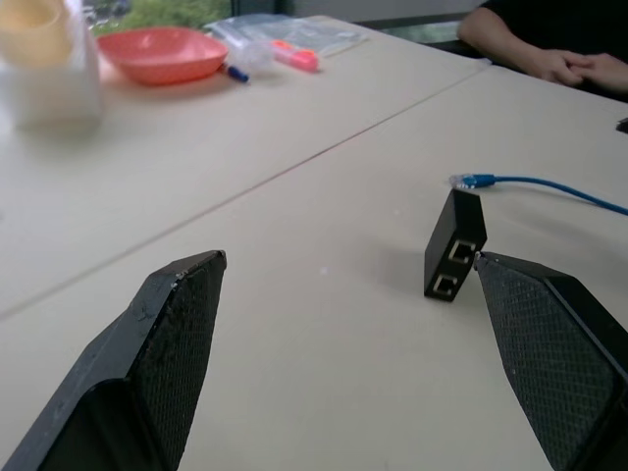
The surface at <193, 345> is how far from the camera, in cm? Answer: 7.6
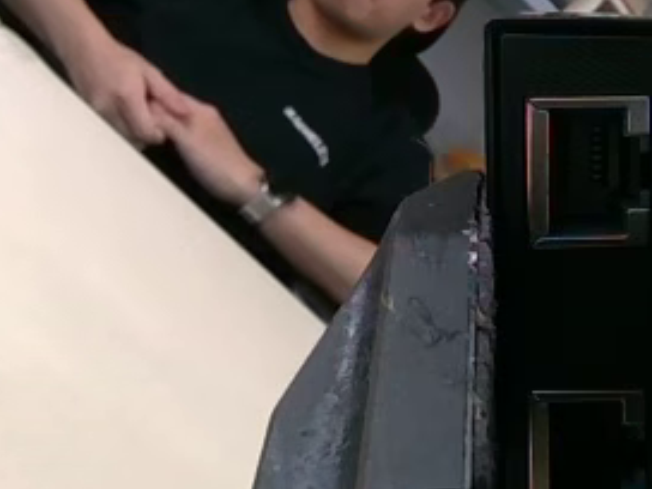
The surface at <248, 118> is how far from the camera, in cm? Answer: 106.9
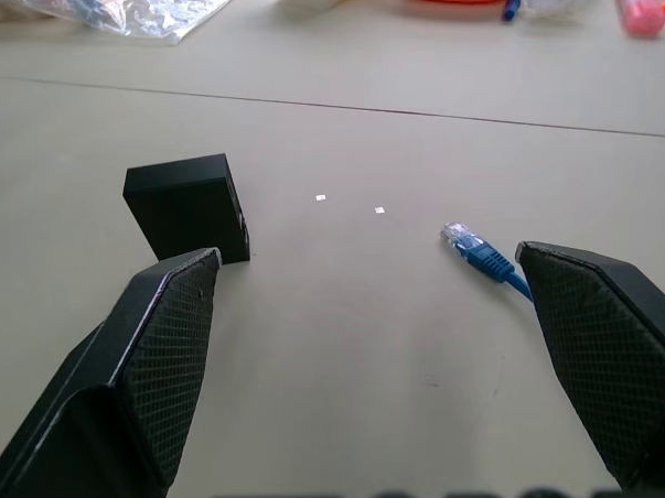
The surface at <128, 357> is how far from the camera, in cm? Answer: 6.0
